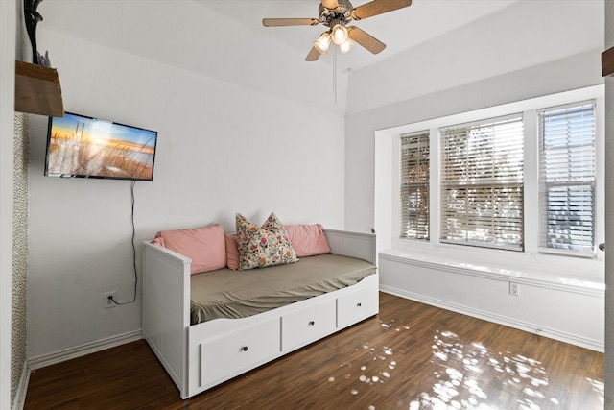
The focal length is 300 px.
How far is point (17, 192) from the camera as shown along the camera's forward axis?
64.6 inches

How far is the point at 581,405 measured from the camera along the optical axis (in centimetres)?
171

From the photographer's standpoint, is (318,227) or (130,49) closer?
(130,49)

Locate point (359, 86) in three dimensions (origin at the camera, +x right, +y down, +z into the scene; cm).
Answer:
(65, -147, 371)

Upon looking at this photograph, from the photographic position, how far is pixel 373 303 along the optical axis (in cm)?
296

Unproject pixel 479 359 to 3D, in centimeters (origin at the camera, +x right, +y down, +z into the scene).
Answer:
(126, 113, 218)

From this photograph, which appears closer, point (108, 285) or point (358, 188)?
point (108, 285)

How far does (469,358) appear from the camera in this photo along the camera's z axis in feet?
7.18

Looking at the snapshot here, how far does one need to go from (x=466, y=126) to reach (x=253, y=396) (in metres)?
3.48

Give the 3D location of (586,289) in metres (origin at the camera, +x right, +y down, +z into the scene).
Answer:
(2.24, 0.68, 2.39)

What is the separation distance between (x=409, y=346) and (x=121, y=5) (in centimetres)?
334

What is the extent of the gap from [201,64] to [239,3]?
67 centimetres

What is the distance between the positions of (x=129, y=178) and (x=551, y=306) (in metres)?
3.63

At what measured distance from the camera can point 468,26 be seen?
264cm

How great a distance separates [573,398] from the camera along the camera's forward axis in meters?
1.77

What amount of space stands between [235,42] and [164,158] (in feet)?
3.99

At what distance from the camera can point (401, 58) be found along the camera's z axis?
124 inches

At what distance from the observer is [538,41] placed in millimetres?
2473

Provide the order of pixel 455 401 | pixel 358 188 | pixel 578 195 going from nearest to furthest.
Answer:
pixel 455 401, pixel 578 195, pixel 358 188

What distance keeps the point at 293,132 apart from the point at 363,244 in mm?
1571

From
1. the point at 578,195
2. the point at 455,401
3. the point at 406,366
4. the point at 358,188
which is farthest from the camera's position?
the point at 358,188

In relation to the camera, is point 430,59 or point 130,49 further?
point 430,59

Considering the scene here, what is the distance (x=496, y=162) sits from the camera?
328 centimetres
